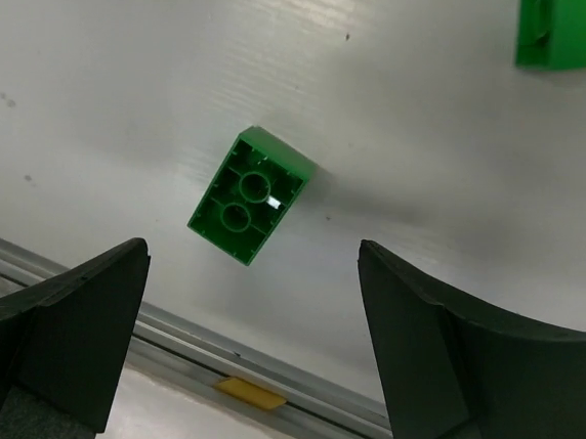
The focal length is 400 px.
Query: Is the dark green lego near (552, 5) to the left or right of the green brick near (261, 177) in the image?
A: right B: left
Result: A: right
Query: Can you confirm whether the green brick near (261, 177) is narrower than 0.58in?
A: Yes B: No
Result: B: No
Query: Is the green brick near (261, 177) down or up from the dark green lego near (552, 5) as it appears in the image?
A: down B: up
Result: A: down
